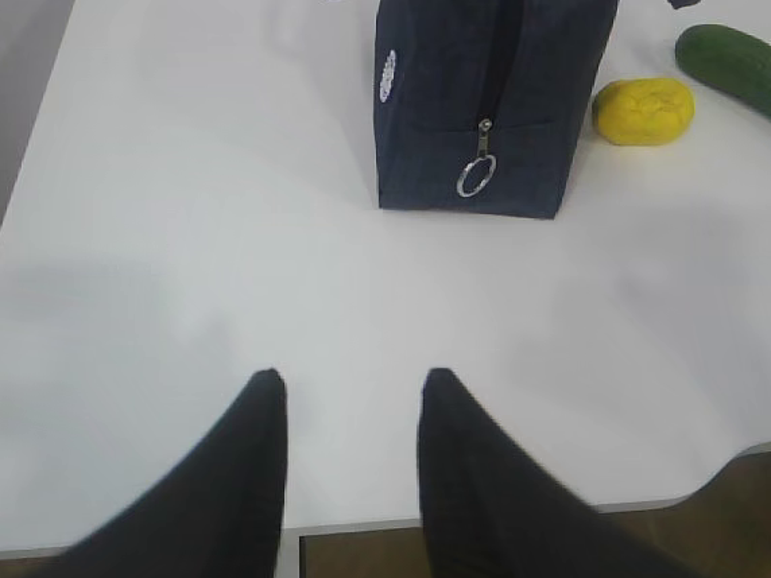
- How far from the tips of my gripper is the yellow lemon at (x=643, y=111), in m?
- Looks like 0.448 m.
